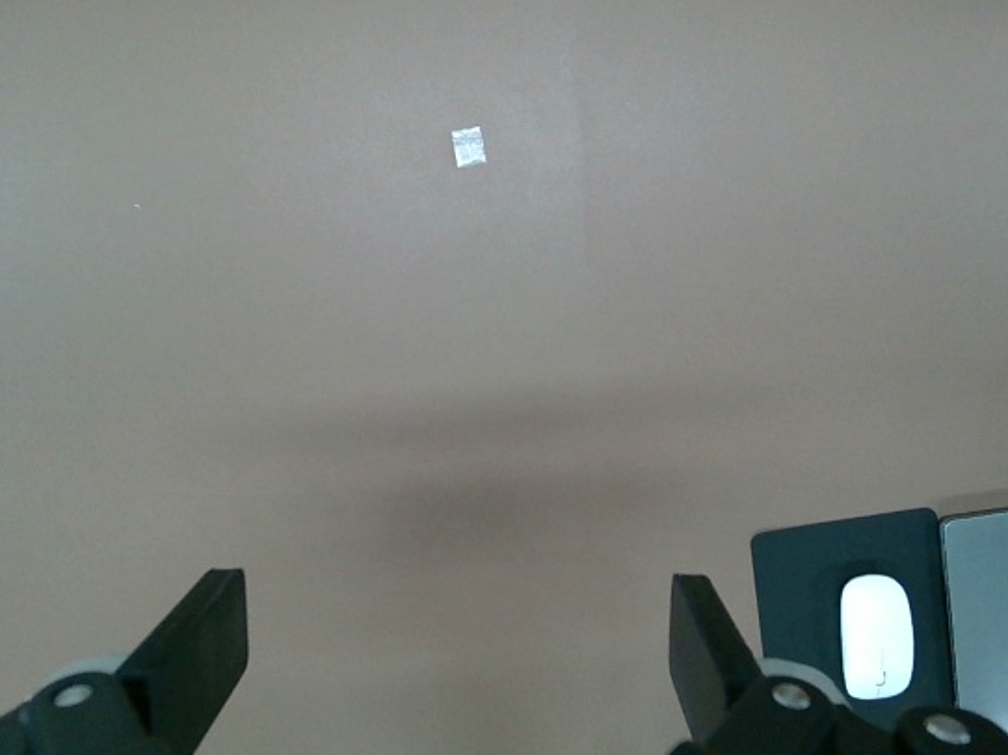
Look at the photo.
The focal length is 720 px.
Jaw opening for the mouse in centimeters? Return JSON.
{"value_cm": 6.1}
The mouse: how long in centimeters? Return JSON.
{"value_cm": 11.0}
